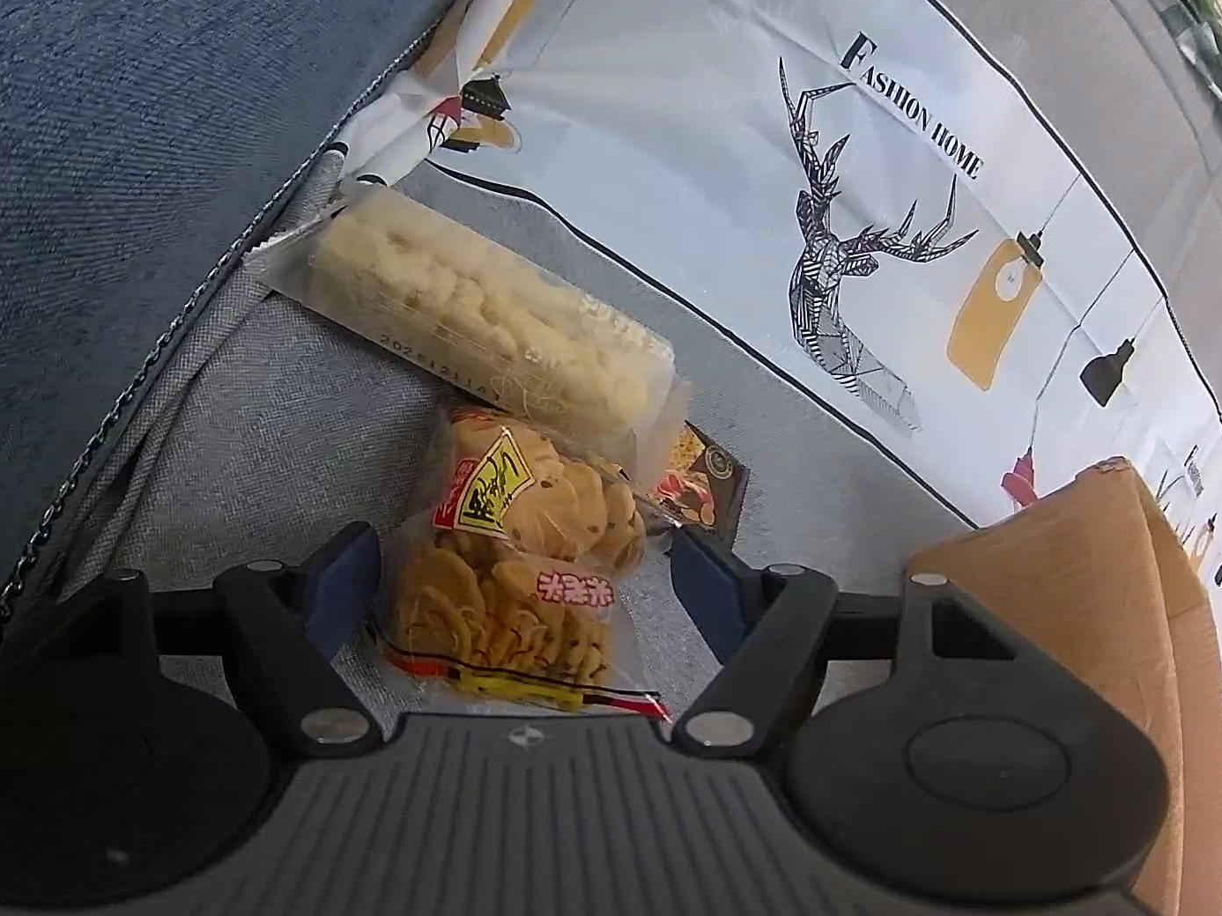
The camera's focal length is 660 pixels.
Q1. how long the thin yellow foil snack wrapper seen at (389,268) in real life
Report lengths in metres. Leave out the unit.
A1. 0.125

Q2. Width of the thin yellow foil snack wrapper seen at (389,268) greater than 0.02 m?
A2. yep

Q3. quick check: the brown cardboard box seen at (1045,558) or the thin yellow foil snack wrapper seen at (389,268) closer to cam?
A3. thin yellow foil snack wrapper

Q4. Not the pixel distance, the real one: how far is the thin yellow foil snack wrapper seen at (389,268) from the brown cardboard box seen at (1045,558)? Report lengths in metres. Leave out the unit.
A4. 0.286

